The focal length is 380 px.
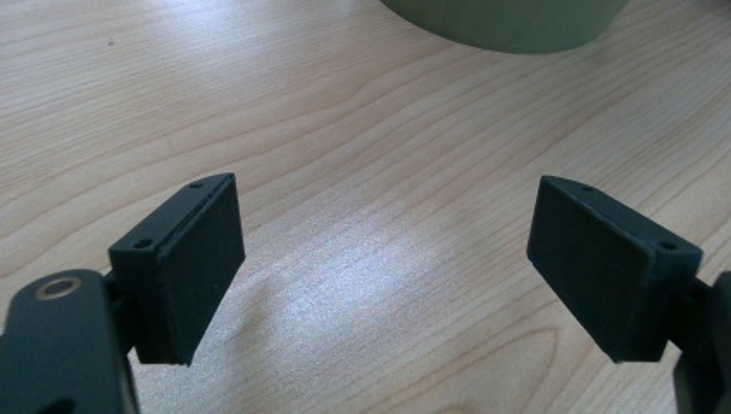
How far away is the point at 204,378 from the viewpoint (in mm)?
107

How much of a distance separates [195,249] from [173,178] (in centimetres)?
7.6

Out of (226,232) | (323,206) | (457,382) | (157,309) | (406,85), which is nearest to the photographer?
(157,309)

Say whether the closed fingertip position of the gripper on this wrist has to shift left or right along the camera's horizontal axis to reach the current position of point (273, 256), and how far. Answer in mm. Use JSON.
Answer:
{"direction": "left", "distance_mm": 36}

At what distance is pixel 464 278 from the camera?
13.0 centimetres

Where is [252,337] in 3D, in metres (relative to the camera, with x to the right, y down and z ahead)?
(-0.035, 0.040, 0.114)

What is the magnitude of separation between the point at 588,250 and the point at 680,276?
0.02 m

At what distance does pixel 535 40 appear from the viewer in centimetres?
19.2

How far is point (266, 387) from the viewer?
0.353ft

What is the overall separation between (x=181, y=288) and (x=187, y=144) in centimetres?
9.5

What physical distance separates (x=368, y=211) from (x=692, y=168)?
0.491 feet

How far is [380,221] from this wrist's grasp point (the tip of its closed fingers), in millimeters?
33

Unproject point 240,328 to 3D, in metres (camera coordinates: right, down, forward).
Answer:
(-0.039, 0.038, 0.115)

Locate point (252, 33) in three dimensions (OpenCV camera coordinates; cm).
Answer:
(-5.7, -8.7, 18.8)

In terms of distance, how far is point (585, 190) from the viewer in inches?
3.55

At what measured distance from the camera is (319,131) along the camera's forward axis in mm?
159

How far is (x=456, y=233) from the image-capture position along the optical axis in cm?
13.9

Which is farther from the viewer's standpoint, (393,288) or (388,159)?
(388,159)

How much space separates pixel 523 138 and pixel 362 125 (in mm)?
72

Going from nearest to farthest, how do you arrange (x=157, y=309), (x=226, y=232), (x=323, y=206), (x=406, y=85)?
(x=157, y=309) → (x=226, y=232) → (x=323, y=206) → (x=406, y=85)

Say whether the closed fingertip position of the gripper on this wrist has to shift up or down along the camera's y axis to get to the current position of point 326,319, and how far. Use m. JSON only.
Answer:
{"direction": "down", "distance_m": 0.041}

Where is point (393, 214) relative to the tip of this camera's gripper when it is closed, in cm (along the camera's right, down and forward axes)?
(0.6, 0.8, 3.3)

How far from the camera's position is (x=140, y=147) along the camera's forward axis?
147mm

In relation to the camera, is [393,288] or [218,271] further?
[393,288]

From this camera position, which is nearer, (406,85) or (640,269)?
(640,269)

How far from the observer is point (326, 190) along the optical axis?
144 mm

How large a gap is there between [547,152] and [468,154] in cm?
3.7
